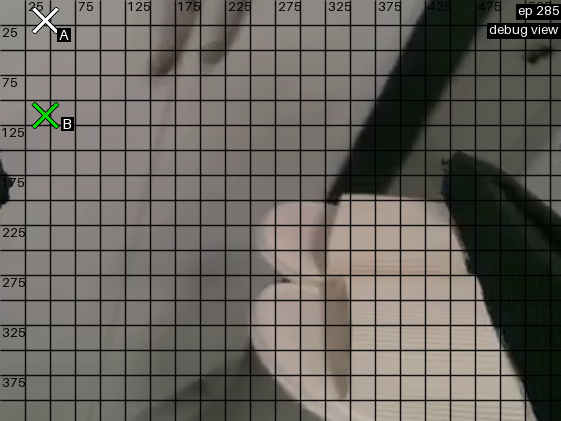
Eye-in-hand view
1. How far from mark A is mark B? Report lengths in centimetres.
4.6
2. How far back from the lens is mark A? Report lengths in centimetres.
22.7
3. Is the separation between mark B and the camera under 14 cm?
No
